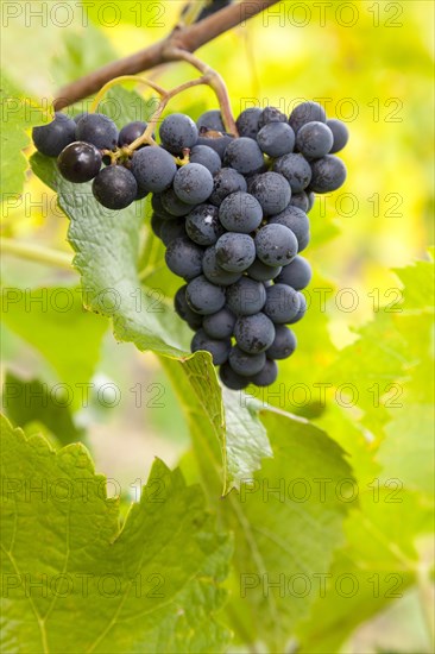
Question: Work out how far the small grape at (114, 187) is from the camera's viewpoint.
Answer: ~423mm

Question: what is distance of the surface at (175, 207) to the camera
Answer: ~437mm

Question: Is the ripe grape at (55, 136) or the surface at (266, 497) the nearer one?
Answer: the ripe grape at (55, 136)

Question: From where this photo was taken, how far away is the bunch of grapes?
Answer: ~430mm

